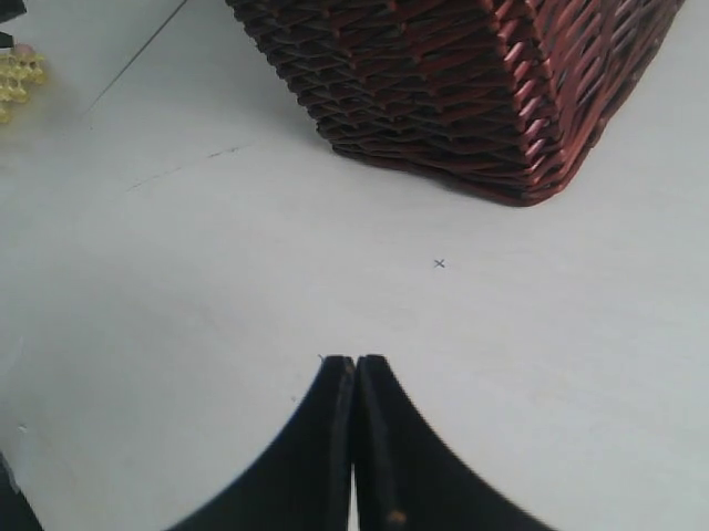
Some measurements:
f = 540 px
what depth is the surface at (143, 172) at
Answer in a sentence.
I'd estimate 63.8 centimetres.
Give the depth of the basket at (466, 79) relative to the camera. Tell me briefly.
30.7 centimetres from the camera.
From where this photo was taken, how far away is the surface at (119, 243)? Answer in a sentence.
Its depth is about 57.9 centimetres.
Point to the table, then give the depth in centimetres.
(166, 278), 51.3 centimetres
